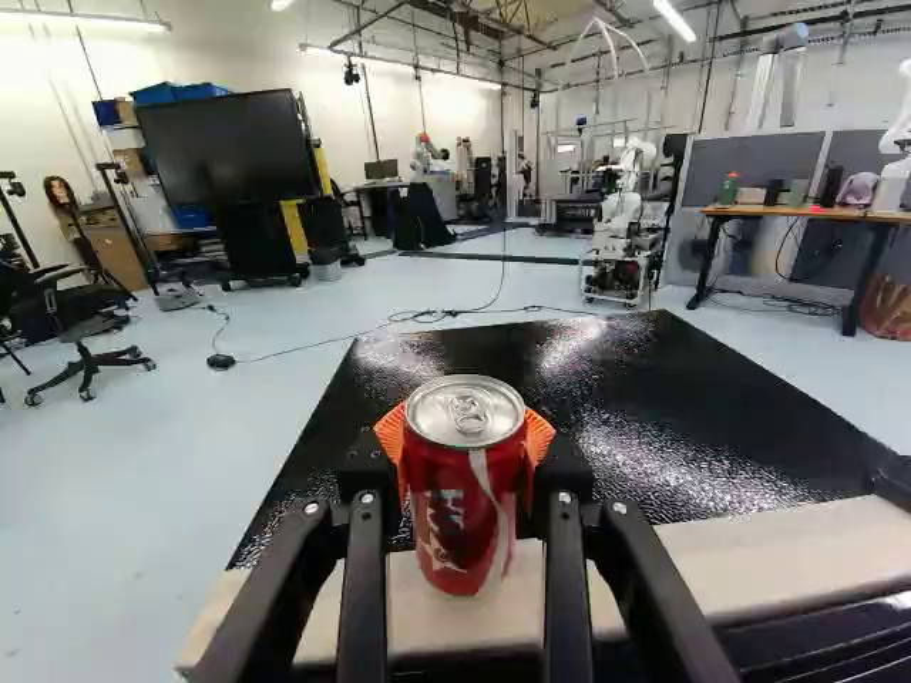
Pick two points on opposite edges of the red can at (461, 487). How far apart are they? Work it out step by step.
Physical size ≈ 11.6 cm
Edges: (456, 594), (467, 375)
Size in pixels = √((467 − 456)² + (594 − 375)²) = 219 px
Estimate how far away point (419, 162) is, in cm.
493.9
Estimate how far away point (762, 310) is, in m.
2.52
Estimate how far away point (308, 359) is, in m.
2.23
